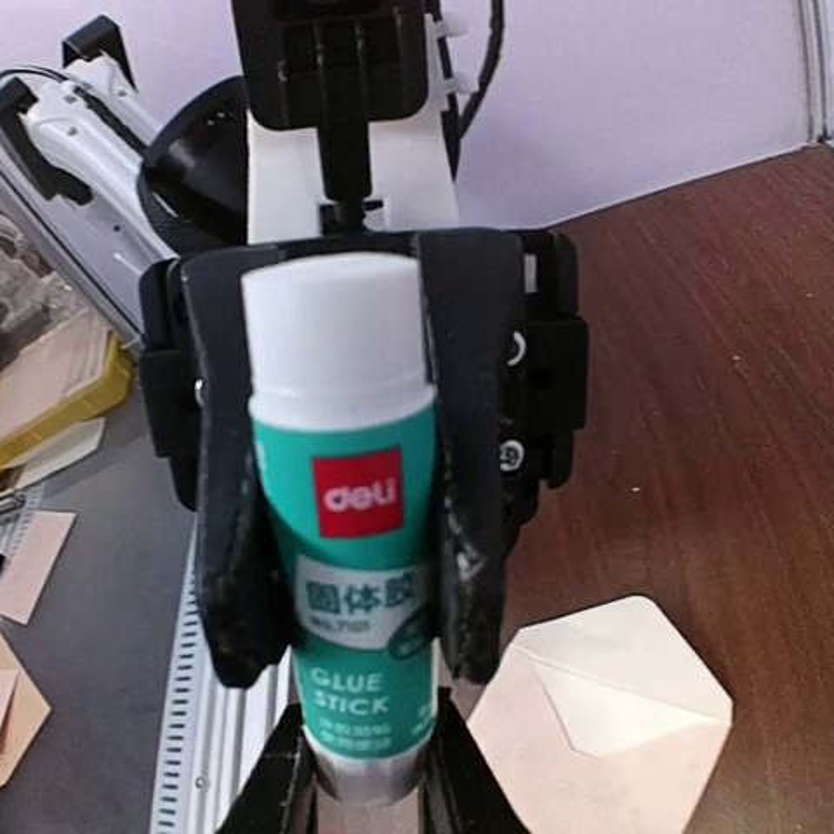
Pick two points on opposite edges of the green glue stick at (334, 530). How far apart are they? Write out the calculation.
Physical size ≈ 1.6 cm
Edges: (277, 534), (426, 526)
Size in the image = sqrt((426 - 277)^2 + (534 - 526)^2) = 149 px
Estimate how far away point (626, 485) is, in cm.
40.9
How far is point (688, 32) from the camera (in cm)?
50.8
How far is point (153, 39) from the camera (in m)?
0.525
